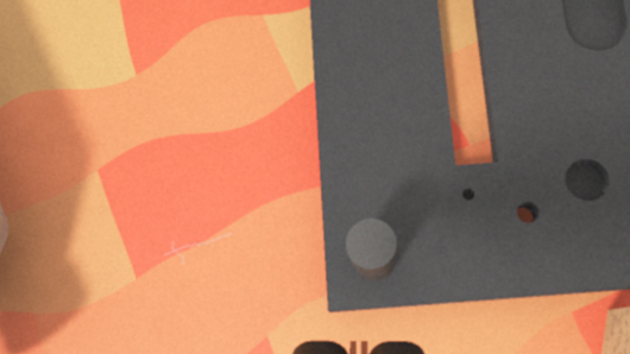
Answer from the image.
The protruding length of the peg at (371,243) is 34 mm.
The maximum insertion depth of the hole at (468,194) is 4 mm.
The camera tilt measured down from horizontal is 72 degrees.
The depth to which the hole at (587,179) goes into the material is 6 mm.
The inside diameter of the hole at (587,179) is 15 mm.
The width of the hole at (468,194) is 4 mm.
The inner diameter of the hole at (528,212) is 8 mm.
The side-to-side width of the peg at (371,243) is 15 mm.
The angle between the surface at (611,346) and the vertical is 0 degrees.
